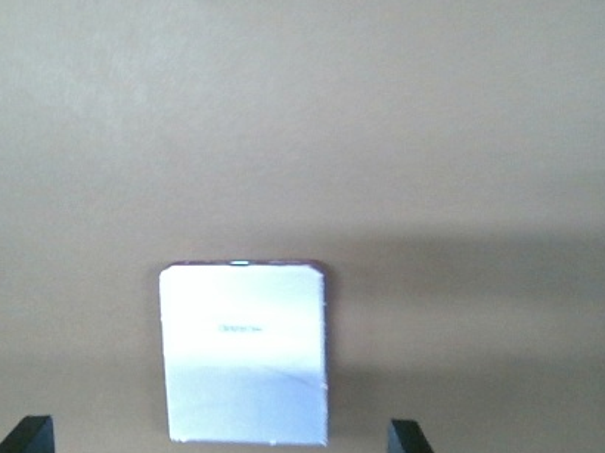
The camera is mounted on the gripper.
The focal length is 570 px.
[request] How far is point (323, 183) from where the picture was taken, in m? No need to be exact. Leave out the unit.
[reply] 0.26
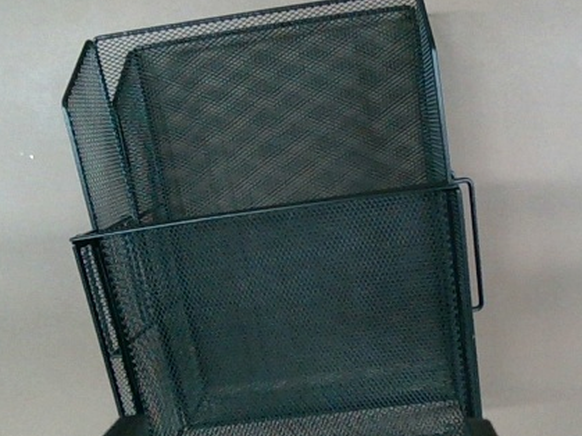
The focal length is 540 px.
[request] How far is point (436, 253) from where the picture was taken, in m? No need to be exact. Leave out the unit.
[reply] 0.47
